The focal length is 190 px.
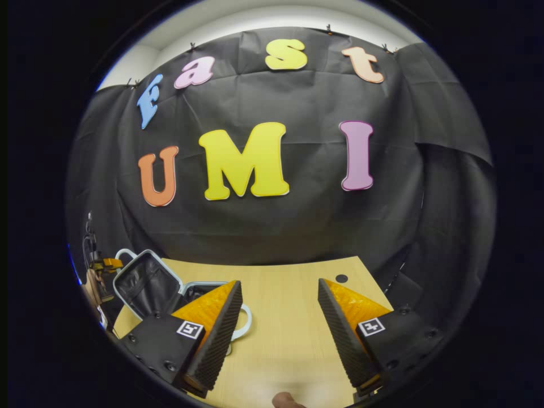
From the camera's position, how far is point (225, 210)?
2.472ft

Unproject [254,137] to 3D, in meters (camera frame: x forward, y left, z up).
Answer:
(0.668, 0.071, 0.298)

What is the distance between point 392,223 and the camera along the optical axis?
70.7cm

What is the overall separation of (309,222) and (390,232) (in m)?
0.423

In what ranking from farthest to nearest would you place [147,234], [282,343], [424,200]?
[147,234]
[424,200]
[282,343]

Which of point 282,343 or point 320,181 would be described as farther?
point 320,181

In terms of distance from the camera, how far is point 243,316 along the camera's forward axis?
0.491 meters

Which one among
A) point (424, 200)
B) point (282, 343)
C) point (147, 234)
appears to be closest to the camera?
point (282, 343)

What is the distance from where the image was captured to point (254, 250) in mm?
792

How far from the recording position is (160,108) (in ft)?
2.276

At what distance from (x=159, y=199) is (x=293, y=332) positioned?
35.70 inches

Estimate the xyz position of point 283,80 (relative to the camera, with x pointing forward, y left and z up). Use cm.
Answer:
(60.9, -4.2, 61.9)

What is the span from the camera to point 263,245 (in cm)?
77.9

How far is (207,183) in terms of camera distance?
29.40 inches

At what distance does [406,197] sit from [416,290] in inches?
24.96

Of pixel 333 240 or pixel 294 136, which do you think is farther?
pixel 333 240

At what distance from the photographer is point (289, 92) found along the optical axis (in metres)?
0.622

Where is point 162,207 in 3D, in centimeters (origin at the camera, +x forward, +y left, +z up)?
(82.3, 58.2, -1.9)

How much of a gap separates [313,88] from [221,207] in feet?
2.348

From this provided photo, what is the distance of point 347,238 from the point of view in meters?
0.742

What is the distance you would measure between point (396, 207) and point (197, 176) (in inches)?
36.72

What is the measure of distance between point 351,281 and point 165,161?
105.0 centimetres
